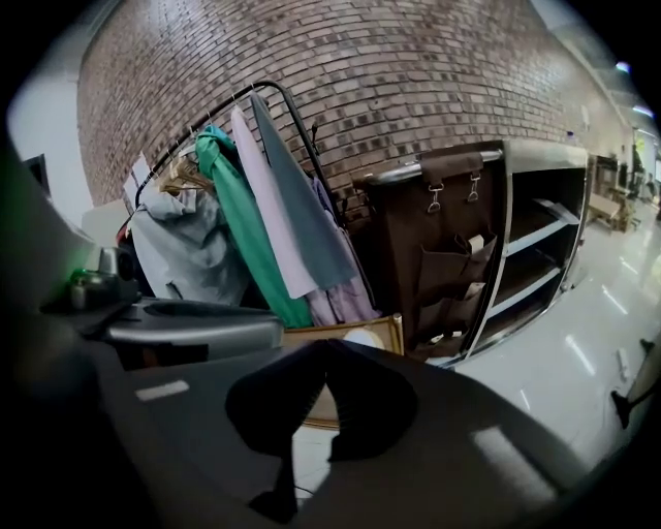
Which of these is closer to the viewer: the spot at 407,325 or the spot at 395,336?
The spot at 395,336

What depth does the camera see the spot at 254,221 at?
37.4 centimeters

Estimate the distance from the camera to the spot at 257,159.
30.2 centimeters

